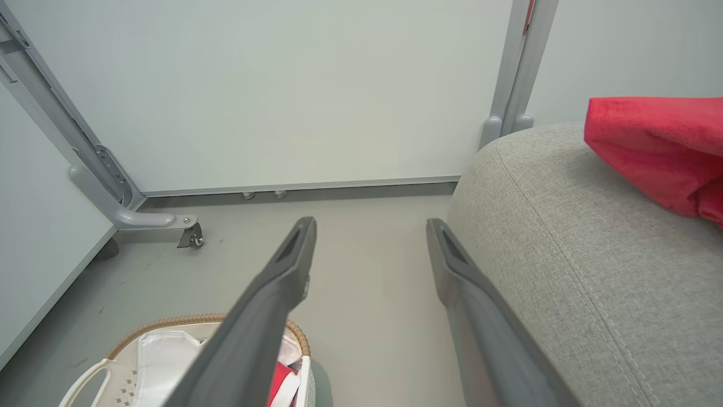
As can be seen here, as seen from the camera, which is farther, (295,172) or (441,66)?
(295,172)

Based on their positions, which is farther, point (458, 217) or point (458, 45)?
point (458, 45)

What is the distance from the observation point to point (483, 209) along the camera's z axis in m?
0.327

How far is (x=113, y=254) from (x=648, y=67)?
1309mm

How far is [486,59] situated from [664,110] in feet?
1.343

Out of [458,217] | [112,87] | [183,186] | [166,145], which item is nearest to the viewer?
[458,217]

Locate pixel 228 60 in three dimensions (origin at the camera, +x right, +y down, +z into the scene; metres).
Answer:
(-0.265, -0.281, 0.544)

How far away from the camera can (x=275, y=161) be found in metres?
0.699

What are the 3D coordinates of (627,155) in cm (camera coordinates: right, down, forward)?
(20.7, -3.6, 20.8)

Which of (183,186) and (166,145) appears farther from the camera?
(183,186)

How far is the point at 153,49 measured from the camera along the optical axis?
53.0cm

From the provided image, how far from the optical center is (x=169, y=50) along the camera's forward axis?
1.743 feet

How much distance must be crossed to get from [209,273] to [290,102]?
1.436 ft

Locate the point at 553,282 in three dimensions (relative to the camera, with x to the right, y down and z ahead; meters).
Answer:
(0.155, 0.066, 0.220)

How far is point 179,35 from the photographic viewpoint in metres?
0.514

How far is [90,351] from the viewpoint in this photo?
524 mm

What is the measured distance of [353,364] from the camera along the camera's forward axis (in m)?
0.471

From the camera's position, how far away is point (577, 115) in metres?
0.601

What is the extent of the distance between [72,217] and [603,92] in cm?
116.9

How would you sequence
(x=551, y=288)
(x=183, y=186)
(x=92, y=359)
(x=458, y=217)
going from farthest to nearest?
1. (x=183, y=186)
2. (x=92, y=359)
3. (x=458, y=217)
4. (x=551, y=288)

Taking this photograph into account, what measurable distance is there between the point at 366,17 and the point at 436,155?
33.5 cm

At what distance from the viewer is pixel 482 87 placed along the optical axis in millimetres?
570

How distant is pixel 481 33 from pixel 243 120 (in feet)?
1.717
